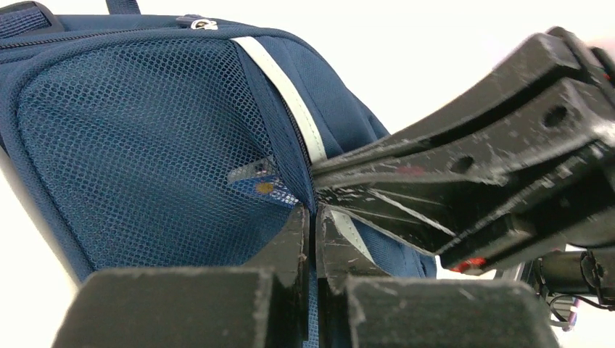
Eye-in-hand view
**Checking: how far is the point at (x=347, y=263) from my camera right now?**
Approximately 81 mm.

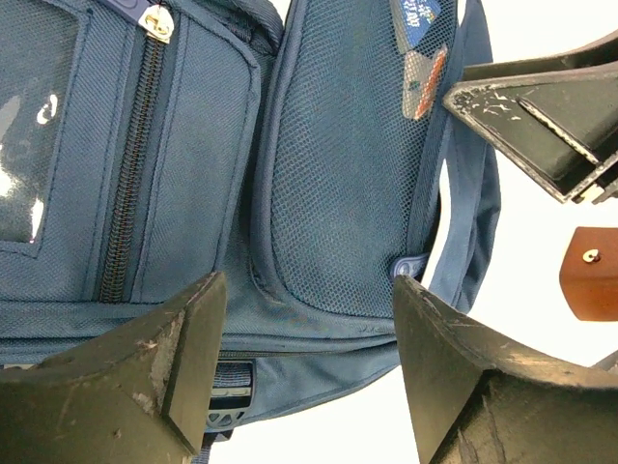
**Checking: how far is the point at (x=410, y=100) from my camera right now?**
Approximately 229 mm.

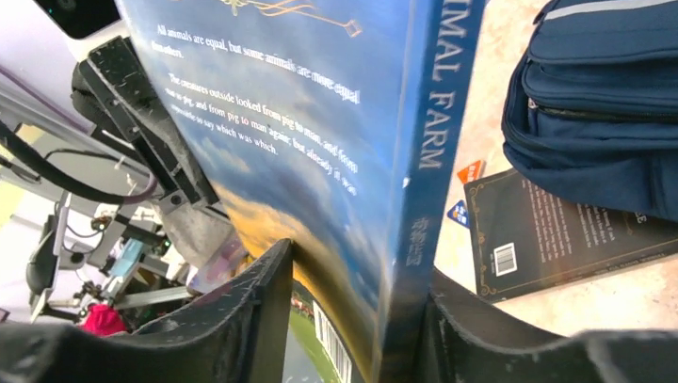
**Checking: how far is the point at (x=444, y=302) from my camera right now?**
Approximately 87 mm.

